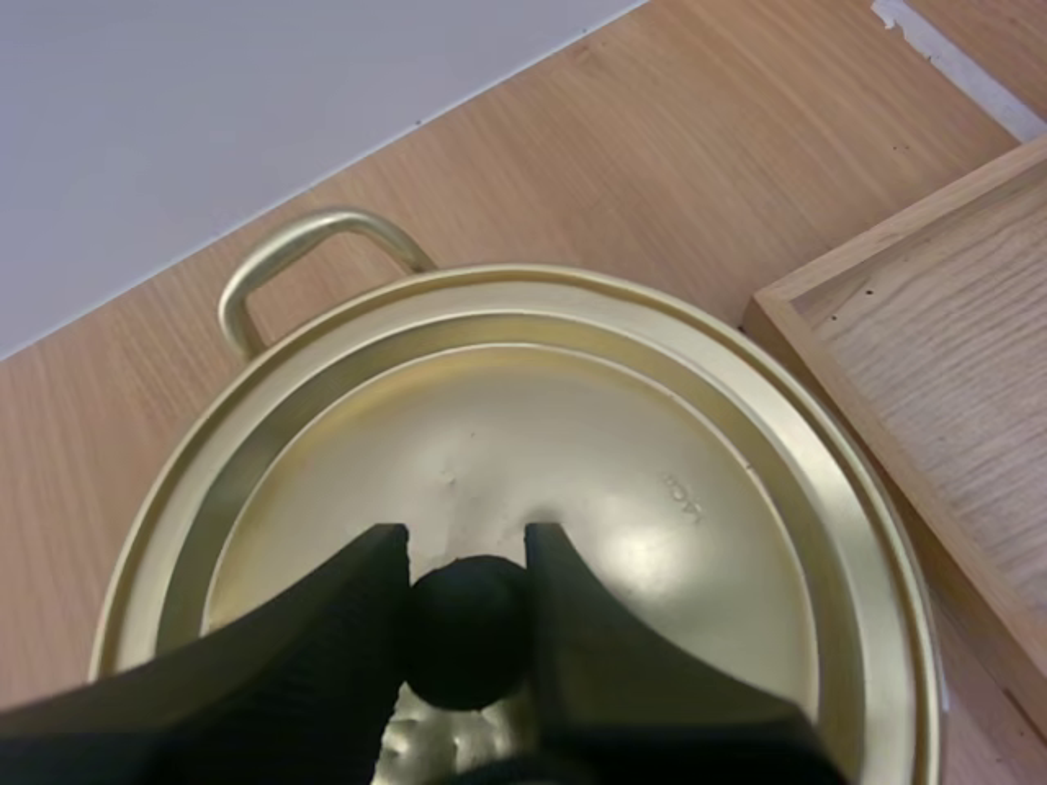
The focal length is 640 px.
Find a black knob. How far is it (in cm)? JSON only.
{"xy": [470, 635], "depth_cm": 10.9}
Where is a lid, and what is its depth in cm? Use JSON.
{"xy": [671, 475], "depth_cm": 14.2}
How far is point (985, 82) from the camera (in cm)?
23.9
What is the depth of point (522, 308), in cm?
15.4
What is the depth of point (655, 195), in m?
0.246
